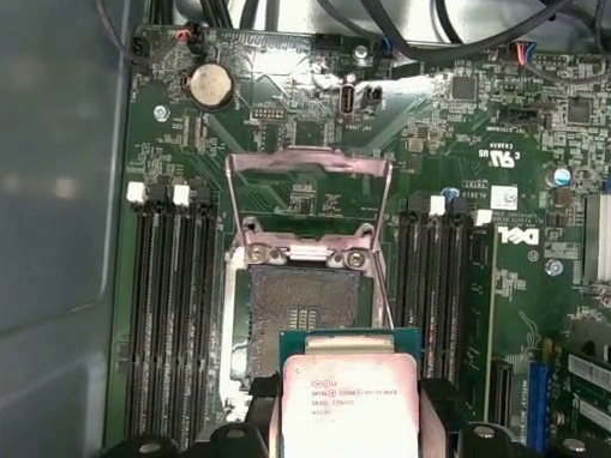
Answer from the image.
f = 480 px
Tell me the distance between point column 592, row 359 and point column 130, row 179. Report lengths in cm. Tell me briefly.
They're about 21.8 cm apart.
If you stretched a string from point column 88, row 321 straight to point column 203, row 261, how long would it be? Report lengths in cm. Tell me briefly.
approx 5.6 cm
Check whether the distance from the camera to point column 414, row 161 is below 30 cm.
yes
